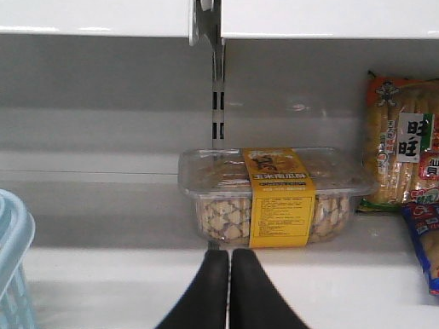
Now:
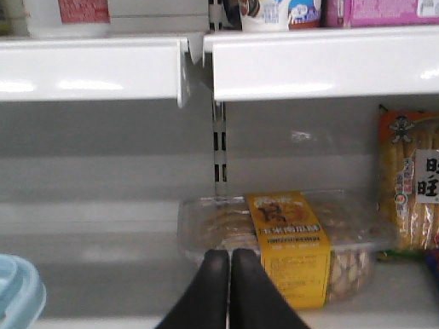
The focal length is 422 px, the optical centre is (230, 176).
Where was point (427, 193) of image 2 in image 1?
[407, 152]
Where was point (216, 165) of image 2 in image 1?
[215, 124]
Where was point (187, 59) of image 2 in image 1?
[198, 5]
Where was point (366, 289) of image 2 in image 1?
[346, 234]
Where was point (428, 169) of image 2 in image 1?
[409, 131]
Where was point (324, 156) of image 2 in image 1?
[315, 118]
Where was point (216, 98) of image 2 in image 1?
[222, 34]
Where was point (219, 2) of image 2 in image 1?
out of view
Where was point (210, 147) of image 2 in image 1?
[210, 106]
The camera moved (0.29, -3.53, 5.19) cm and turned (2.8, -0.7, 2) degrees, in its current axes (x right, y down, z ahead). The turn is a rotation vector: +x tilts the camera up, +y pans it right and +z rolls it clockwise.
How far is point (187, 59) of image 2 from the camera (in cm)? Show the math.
Match in image 1: (198, 5)
Lens distortion: small
Without the rotation = (198, 5) rotated by (-2.8, 0.7, -2) degrees = (198, 30)
Parallax in y = 30 - 59 = -29 px
Pixels from centre = 30 - 176 = -146 px
Depth = (focal length * move down - pixels from centre * move ahead) / parallax = (422 * (-3.53) - (-146) * 5.19) / (-29) = (-1489.66 - (-757.74)) / (-29) = -731.92 / (-29) = 25.2 cm
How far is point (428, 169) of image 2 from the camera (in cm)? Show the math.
Match in image 1: (409, 131)
Lens distortion: small
Without the rotation = (409, 131) rotated by (-2.8, 0.7, -2) degrees = (413, 145)
Parallax in y = 145 - 169 = -24 px
Pixels from centre = 145 - 176 = -31 px
Depth = (focal length * move down - pixels from centre * move ahead) / parallax = (422 * (-3.53) - (-31) * 5.19) / (-24) = (-1489.66 - (-160.89)) / (-24) = -1328.77 / (-24) = 55.4 cm
